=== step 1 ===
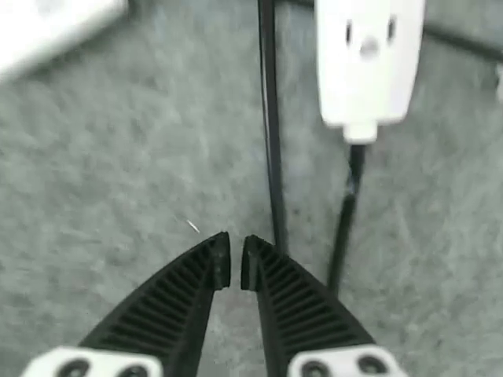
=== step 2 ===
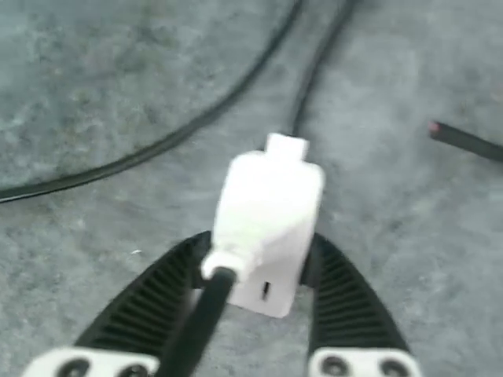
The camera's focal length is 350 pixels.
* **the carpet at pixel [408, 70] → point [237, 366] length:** 129 mm
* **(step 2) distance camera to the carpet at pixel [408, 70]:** 114 mm
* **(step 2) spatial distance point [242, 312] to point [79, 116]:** 92 mm
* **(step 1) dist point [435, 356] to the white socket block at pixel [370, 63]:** 150 mm
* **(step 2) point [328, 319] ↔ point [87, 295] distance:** 96 mm
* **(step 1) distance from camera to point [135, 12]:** 117 mm
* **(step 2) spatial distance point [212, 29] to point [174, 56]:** 15 mm
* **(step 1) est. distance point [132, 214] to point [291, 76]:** 79 mm
